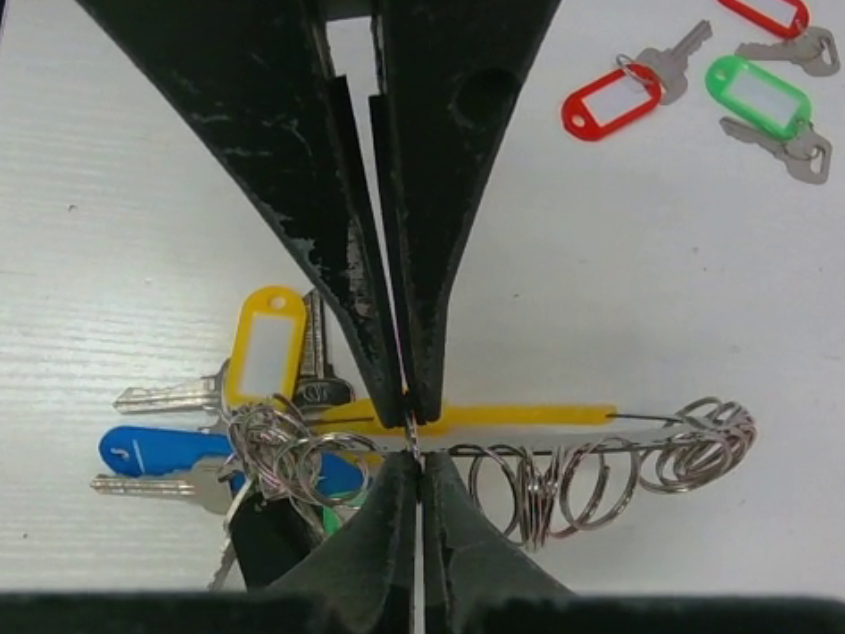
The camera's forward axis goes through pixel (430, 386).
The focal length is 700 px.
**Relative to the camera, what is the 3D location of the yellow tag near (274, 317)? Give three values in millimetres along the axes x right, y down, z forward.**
(-53, -24, 238)

